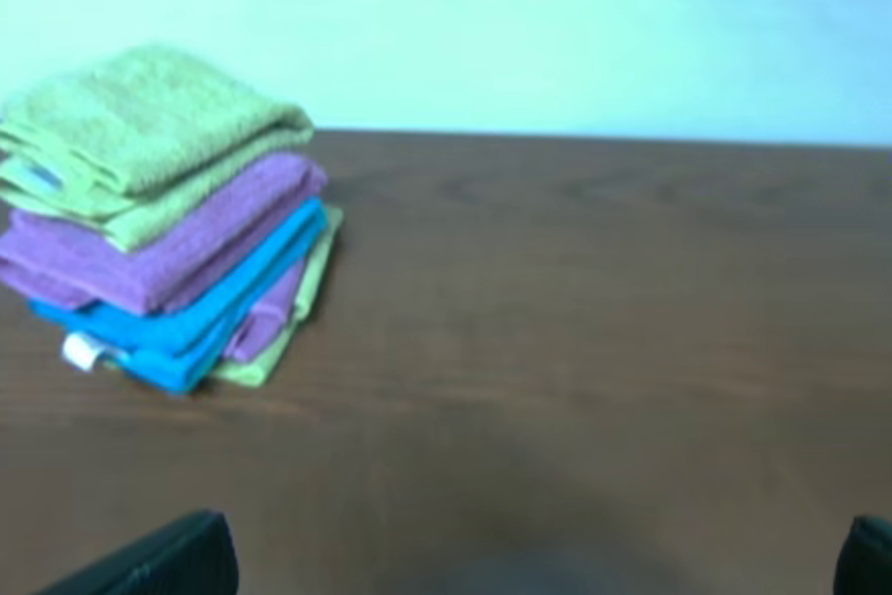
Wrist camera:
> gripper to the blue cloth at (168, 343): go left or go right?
left
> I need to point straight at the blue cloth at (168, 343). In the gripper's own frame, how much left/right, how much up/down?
19.7 cm left, 9.8 cm down
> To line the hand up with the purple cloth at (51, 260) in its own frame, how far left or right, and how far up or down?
25.4 cm left, 5.3 cm down
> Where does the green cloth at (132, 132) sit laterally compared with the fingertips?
22.0 cm left
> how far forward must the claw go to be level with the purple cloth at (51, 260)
25.1 cm
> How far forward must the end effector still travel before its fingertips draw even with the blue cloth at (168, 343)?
24.1 cm
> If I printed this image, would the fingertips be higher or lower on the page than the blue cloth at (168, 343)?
lower
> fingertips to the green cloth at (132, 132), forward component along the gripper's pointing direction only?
29.6 cm
